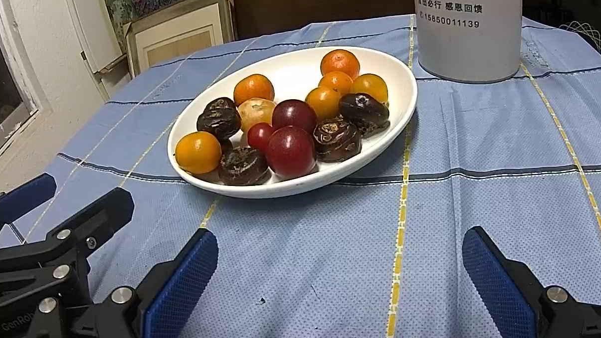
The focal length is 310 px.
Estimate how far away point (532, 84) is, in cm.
31.2
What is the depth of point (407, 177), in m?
0.240
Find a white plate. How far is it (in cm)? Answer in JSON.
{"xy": [293, 73], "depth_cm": 39.1}
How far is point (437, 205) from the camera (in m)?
0.211
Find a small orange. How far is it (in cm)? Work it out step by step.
Position in the image: (337, 60)
Endpoints: (321, 60), (359, 66)
Size in the image = sqrt((359 - 321)^2 + (66 - 60)^2) = 38 px
Real size: about 4.4 cm
Depth = focal length * real size / size in the image = 310 * 4.4 / 38 = 35.9 cm
